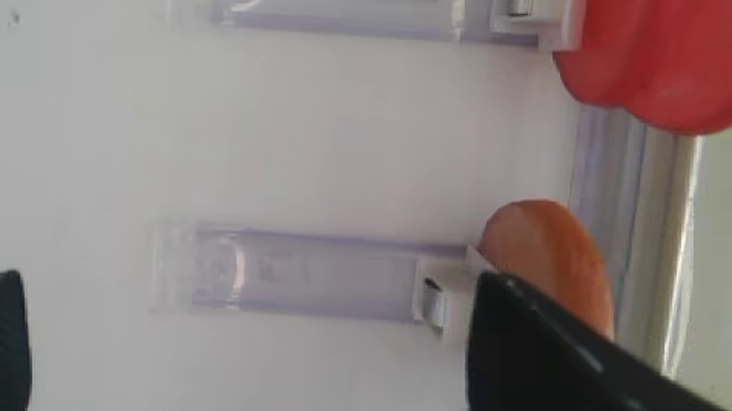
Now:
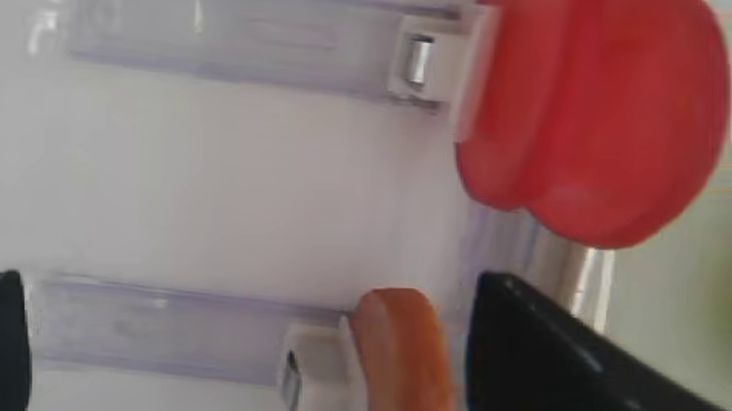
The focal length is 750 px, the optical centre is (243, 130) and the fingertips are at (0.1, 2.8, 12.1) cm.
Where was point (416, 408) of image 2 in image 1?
[570, 274]
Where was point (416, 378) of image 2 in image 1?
[565, 252]
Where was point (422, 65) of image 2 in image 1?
out of view
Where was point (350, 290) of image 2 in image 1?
[473, 220]
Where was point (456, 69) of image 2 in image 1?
out of view
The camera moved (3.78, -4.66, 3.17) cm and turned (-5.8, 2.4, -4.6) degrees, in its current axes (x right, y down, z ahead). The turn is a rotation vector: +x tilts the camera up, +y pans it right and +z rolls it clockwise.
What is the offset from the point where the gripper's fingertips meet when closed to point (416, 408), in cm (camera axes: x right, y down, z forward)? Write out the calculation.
Match in image 1: (570, 274)
Lens distortion: small
With the camera's turn undone = (570, 274) rotated by (5.8, -2.4, 4.6) degrees = (519, 218)
Parallax in y = 218 - 408 = -190 px
Pixels from centre = 218 - 130 = 88 px
Depth = (focal length * move down - pixels from centre * move ahead) / parallax = (750 * (-4.66) - 88 * 3.17) / (-190) = (-3495 - 278.96) / (-190) = -3773.96 / (-190) = 19.9 cm
Right of the camera = (x - centre x) * depth / focal length = (416 - 243) * 19.9 / 750 = 4.6 cm
Down from the camera = (y - centre y) * depth / focal length = (408 - 130) * 19.9 / 750 = 7.4 cm
Offset = (right, down, depth) - fingertips = (4.6, 7.4, 19.9) - (0.1, 2.8, 12.1) = (4.5, 4.6, 7.8) cm
Between the fingers? no
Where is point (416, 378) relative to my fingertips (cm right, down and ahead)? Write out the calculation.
Match in image 1: (565, 252)
Lens distortion: small
With the camera's turn undone = (565, 252) rotated by (5.8, -2.4, 4.6) degrees = (517, 197)
Parallax in y = 197 - 378 = -181 px
Pixels from centre = 197 - 130 = 67 px
Depth = (focal length * move down - pixels from centre * move ahead) / parallax = (750 * (-4.66) - 67 * 3.17) / (-181) = (-3495 - 212.39) / (-181) = -3707.39 / (-181) = 20.5 cm
Right of the camera = (x - centre x) * depth / focal length = (416 - 243) * 20.5 / 750 = 4.7 cm
Down from the camera = (y - centre y) * depth / focal length = (378 - 130) * 20.5 / 750 = 6.8 cm
Offset = (right, down, depth) - fingertips = (4.7, 6.8, 20.5) - (0.1, 2.8, 12.1) = (4.6, 4.0, 8.4) cm
Between the fingers? no
